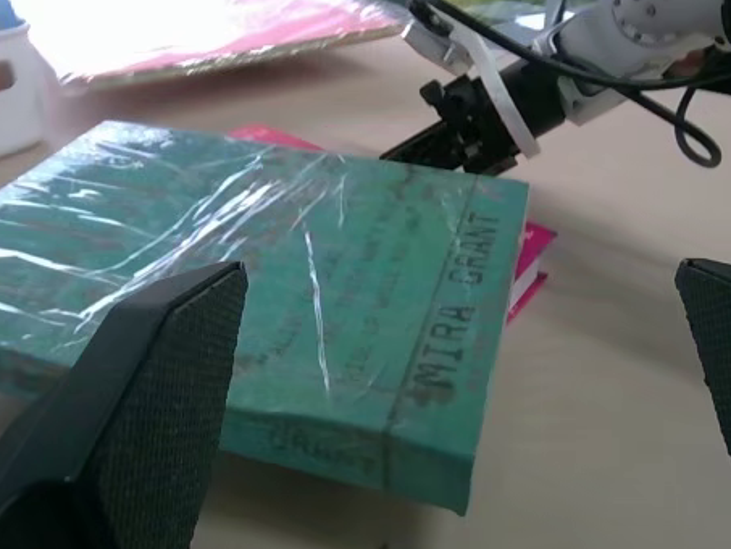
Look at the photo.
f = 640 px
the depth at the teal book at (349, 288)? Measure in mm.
229 mm
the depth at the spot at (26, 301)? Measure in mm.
219 mm
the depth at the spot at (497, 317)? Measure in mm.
215 mm
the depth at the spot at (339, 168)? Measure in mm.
291 mm
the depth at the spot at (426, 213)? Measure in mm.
264 mm
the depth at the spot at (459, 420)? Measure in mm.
181 mm
